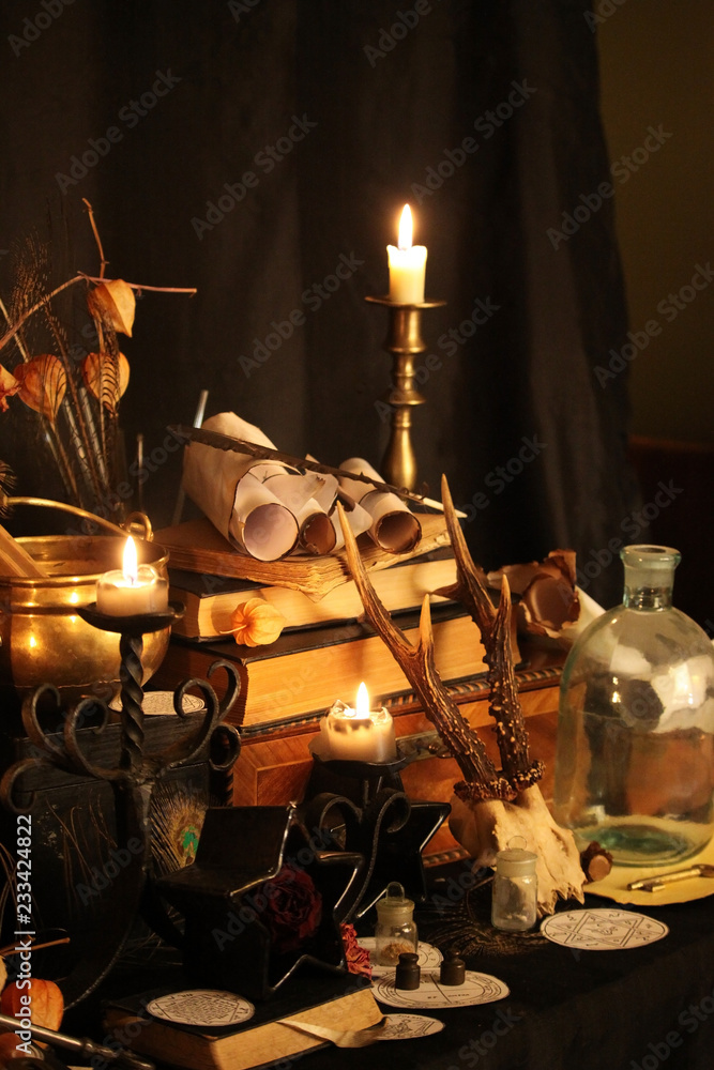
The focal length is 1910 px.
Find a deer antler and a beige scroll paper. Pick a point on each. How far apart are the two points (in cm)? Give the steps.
Deer antler: at (483, 786), depth ≈ 122.5 cm
Beige scroll paper: at (264, 495), depth ≈ 129.6 cm
Difference in the image plane ≈ 23.7 cm
Depth difference = 129.6 - 122.5 = 7.1 cm
Distance = sqrt(difference in the image plane^2 + depth difference^2) = sqrt(23.7^2 + 7.1^2) = 24.7 cm
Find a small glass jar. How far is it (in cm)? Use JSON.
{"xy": [394, 926], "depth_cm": 114.6}
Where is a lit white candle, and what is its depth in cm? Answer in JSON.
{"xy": [407, 264], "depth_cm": 146.3}
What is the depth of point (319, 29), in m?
1.61
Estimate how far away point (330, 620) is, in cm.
132.0
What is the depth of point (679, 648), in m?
1.27
